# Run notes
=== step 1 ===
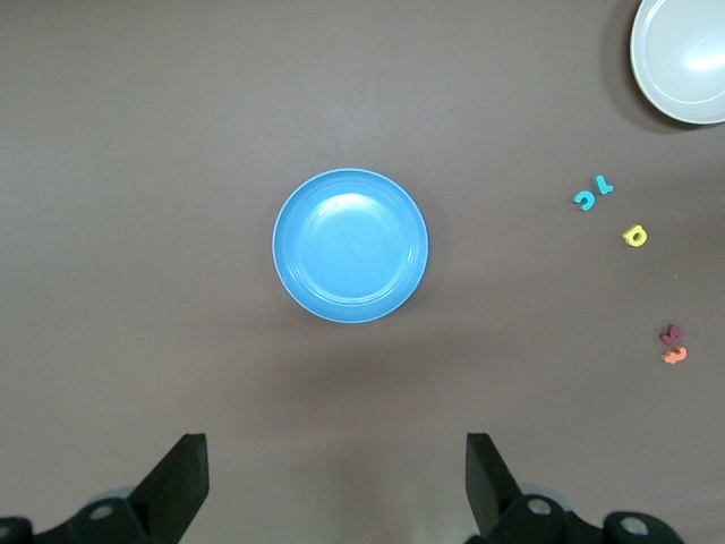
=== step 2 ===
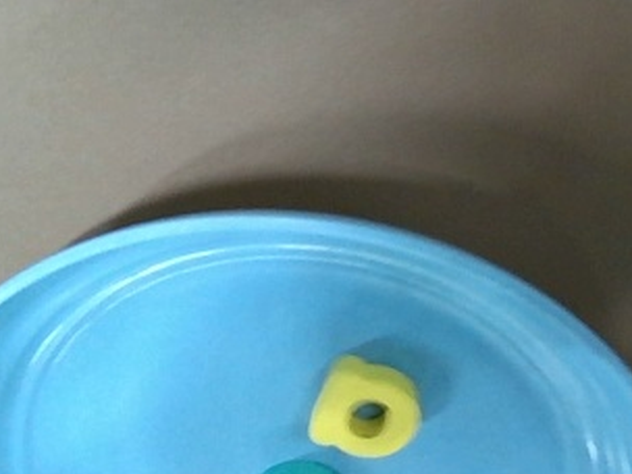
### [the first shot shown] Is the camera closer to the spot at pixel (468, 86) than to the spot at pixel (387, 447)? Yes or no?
Yes.

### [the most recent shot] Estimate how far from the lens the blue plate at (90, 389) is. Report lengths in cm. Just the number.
21.0

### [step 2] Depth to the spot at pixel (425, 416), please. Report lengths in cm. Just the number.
20.3

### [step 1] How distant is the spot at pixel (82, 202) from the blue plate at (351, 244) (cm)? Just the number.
35.6

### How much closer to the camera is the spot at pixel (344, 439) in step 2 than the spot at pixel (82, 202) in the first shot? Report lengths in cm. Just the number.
36.7

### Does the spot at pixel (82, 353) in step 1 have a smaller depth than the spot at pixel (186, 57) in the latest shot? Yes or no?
No.

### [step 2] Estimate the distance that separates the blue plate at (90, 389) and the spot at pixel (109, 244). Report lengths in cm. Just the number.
5.8

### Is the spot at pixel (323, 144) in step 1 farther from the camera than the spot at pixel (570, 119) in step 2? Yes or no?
Yes.

